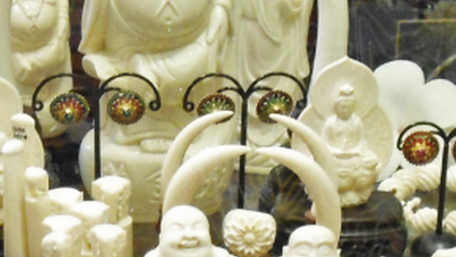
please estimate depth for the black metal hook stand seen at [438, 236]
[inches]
~25.7 in
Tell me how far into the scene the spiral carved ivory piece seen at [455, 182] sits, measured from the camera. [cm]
~72.6 cm
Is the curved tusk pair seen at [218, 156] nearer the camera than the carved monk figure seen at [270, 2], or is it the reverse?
the curved tusk pair
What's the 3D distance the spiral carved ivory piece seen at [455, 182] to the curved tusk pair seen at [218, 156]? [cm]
~22.8 cm
